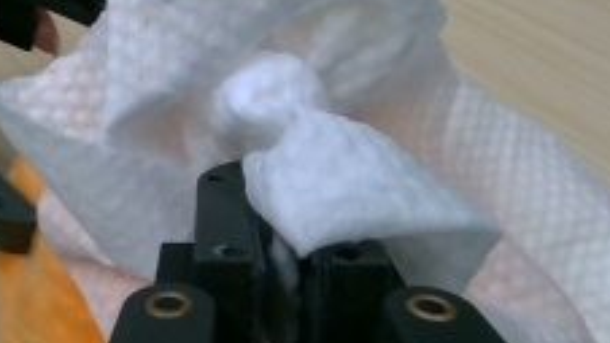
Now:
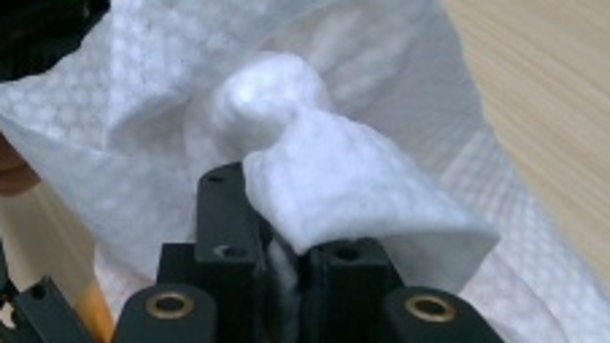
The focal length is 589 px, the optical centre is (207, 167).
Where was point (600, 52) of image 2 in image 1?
out of view
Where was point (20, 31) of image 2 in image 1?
moved
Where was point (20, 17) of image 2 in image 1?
moved
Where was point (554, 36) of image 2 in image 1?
out of view
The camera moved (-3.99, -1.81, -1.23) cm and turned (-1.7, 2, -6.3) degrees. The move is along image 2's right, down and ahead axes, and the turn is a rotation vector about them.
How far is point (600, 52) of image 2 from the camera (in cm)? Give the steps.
Match in image 1: out of view, so can't triangulate
Estimated depth ≈ 33.9 cm
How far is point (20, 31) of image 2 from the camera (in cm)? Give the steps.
Match in image 1: it moved, so can't triangulate
Estimated depth ≈ 15.1 cm
